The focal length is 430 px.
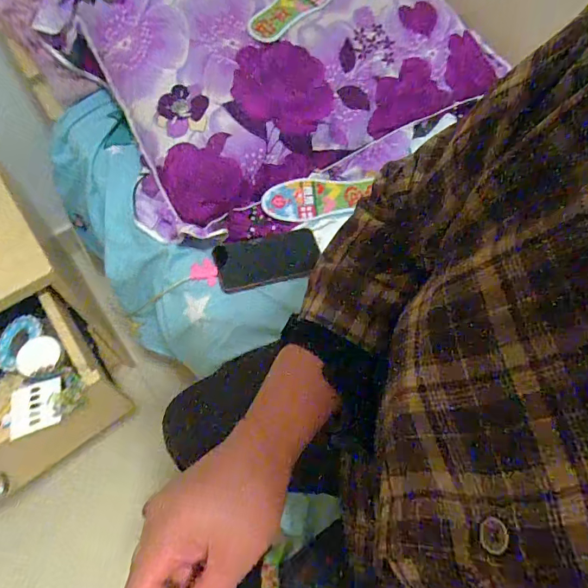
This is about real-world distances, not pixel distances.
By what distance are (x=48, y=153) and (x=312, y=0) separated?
543mm

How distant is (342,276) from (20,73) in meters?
0.683

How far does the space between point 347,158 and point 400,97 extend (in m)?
0.154

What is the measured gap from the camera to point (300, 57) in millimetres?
648

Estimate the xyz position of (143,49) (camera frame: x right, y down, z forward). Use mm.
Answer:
(-222, -362, 590)

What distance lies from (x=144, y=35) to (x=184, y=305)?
15.85 inches

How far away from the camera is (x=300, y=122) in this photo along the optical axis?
0.661m

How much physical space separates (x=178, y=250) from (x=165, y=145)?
15.7cm

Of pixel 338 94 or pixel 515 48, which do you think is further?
pixel 515 48

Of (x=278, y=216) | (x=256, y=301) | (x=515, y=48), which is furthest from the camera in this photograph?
(x=515, y=48)

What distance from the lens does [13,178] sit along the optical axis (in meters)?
0.750

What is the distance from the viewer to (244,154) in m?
0.618

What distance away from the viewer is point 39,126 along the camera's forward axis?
0.715 m

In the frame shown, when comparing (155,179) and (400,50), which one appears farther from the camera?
(400,50)

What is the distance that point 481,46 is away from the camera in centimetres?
78.1

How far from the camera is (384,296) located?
0.944 ft

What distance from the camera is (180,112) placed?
600mm

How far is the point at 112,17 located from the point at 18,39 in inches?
6.06

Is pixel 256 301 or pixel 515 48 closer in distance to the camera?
pixel 256 301

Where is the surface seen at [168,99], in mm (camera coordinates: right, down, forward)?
(-185, -288, 599)

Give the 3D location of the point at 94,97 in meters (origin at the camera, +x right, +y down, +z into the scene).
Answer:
(-0.347, -0.342, 0.700)

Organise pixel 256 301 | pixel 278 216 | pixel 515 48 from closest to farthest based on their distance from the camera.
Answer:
1. pixel 256 301
2. pixel 278 216
3. pixel 515 48

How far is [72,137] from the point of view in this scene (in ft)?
2.433
